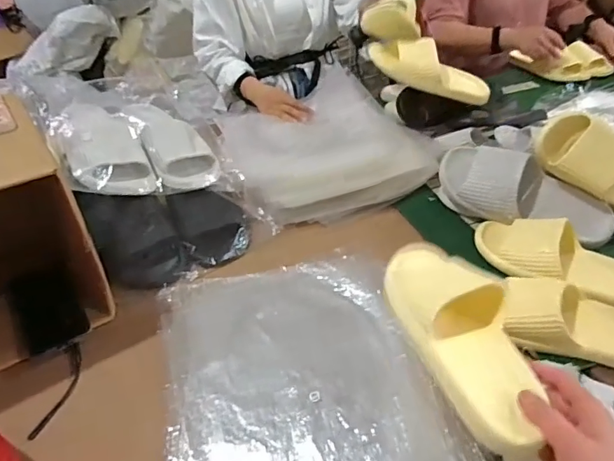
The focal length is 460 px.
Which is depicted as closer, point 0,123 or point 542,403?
point 542,403

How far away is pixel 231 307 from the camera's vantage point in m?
0.686

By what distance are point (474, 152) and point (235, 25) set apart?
818 millimetres

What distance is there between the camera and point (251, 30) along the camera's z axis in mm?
1285

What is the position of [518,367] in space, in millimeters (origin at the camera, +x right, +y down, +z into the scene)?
(211, 136, 441)

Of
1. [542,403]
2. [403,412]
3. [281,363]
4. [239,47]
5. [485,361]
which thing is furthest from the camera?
[239,47]

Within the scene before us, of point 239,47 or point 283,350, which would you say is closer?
point 283,350

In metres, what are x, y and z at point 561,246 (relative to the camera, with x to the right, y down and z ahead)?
(0.370, 0.024, 0.642)

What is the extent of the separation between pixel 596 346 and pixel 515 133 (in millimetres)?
447

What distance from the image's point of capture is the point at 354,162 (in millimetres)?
871

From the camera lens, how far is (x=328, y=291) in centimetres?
69.3

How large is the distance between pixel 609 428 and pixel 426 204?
1.749 ft

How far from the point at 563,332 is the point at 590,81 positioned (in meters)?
1.143

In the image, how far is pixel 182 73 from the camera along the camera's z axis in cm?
262.0

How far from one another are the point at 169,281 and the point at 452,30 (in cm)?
119.5

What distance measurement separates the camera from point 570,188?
72.6 centimetres

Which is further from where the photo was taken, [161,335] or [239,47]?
[239,47]

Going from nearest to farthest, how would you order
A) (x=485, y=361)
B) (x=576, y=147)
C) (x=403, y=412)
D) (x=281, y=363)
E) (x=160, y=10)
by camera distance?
(x=485, y=361) < (x=403, y=412) < (x=281, y=363) < (x=576, y=147) < (x=160, y=10)

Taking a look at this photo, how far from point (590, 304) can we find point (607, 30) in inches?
49.57

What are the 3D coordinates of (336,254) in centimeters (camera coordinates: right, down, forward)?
(5.0, 4.0, 75.5)

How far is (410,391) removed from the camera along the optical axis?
1.792 ft

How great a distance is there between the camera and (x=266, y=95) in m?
1.194

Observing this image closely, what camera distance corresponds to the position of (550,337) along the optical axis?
21.36 inches
